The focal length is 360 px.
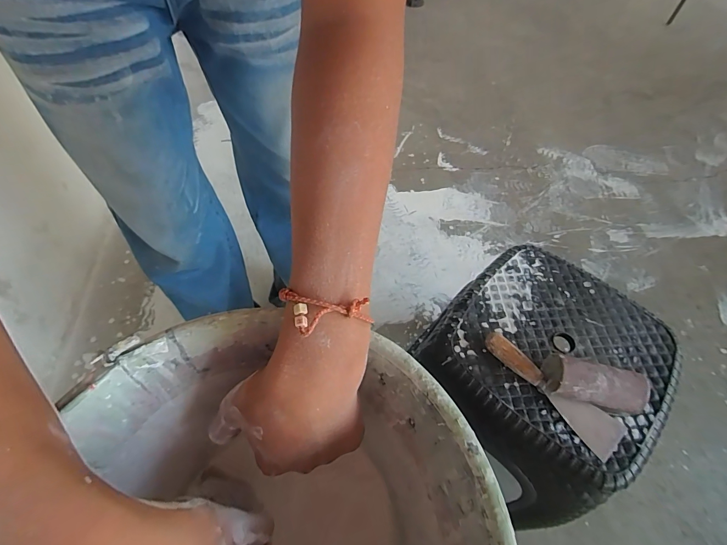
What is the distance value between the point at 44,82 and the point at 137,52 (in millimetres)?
95

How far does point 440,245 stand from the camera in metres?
1.119

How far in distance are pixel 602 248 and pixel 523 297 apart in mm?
822

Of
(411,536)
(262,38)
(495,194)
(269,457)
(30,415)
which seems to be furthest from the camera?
(495,194)

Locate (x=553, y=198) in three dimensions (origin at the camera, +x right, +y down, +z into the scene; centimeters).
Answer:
(64.6, -25.2, 122.0)

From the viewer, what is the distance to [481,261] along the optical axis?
1.079m

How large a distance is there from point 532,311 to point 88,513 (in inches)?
19.07

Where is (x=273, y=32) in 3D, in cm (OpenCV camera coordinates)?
(-10.8, -28.7, 42.7)

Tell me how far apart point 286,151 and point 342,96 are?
1.100ft

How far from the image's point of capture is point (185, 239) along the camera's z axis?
1.883ft

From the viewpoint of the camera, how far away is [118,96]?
403mm

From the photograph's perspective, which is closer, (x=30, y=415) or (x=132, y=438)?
(x=30, y=415)

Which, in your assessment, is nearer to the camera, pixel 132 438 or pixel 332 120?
pixel 332 120

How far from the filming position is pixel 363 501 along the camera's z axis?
0.359m

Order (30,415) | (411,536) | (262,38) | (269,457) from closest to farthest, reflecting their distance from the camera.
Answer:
1. (30,415)
2. (269,457)
3. (411,536)
4. (262,38)

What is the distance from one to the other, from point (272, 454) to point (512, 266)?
420mm

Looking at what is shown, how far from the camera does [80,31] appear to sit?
1.145 feet

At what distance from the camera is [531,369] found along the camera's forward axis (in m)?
0.425

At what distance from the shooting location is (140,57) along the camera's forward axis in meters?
0.398

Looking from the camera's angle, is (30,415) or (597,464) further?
(597,464)

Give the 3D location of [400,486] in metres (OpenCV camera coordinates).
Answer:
(0.032, 0.186, 0.312)

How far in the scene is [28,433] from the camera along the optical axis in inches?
6.78

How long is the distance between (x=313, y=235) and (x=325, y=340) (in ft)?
0.207
